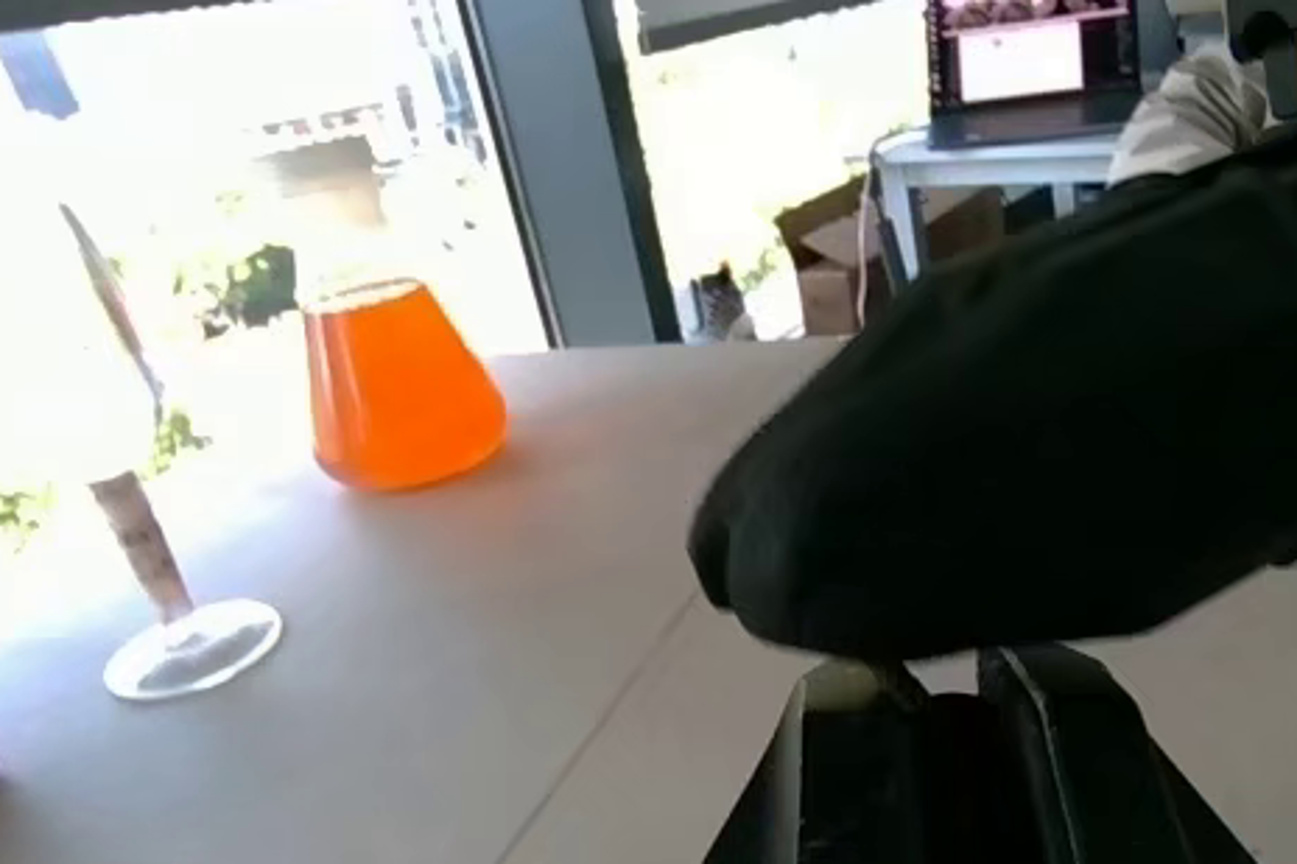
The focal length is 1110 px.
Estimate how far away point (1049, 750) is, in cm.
7.3
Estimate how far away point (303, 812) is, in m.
0.34
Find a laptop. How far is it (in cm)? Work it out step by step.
Location: (1032, 34)
Endpoints: (929, 59), (1137, 38)
Size in the image = √((1137 − 929)² + (59 − 38)²) = 209 px
Actual size ≈ 27.0 cm
Distance = focal length × actual size / size in the image = 1110 × 27.0 / 209 = 143.4 cm
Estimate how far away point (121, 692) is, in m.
0.41
